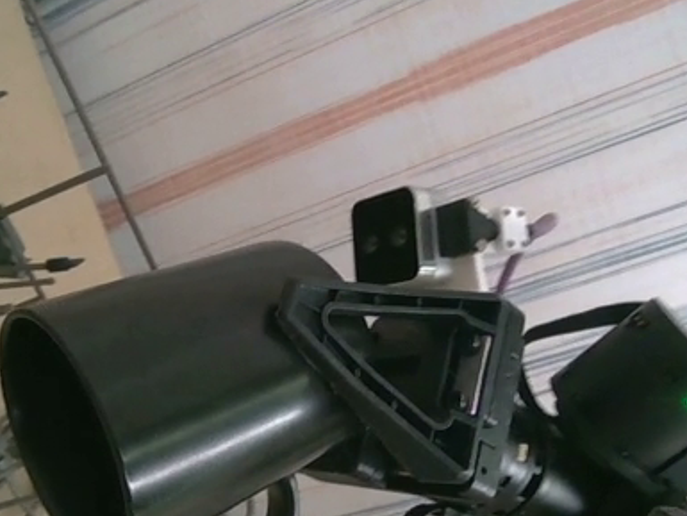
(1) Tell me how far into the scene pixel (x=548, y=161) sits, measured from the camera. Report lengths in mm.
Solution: 692
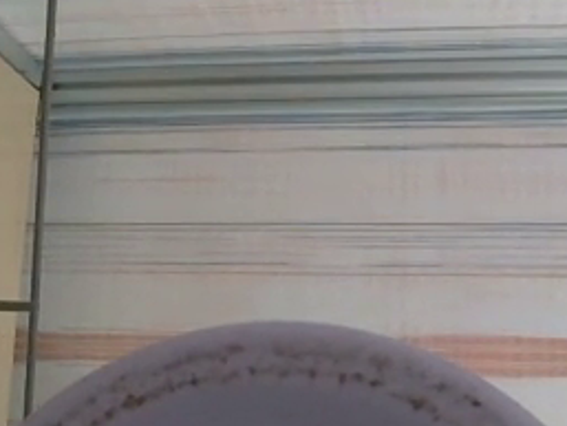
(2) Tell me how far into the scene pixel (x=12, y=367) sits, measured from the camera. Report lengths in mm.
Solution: 736
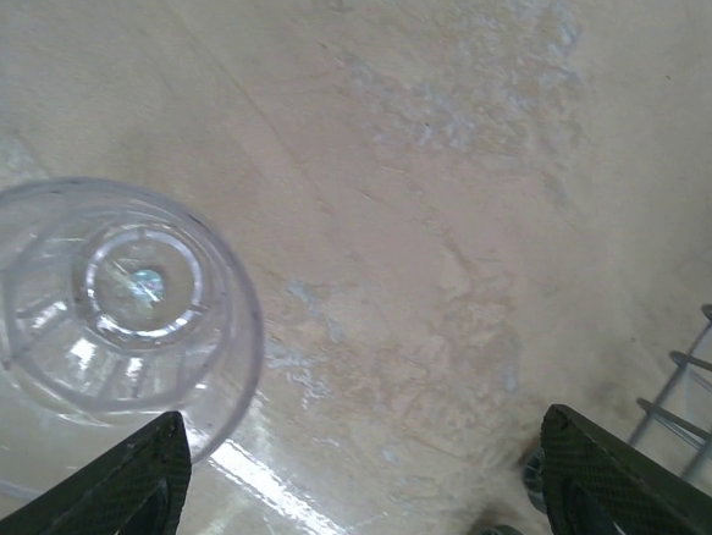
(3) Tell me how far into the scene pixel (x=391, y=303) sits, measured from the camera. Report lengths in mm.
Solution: 233
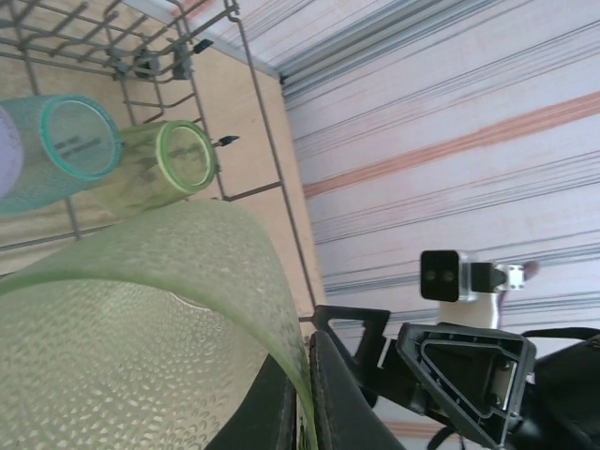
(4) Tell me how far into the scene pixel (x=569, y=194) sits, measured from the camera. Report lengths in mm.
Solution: 582
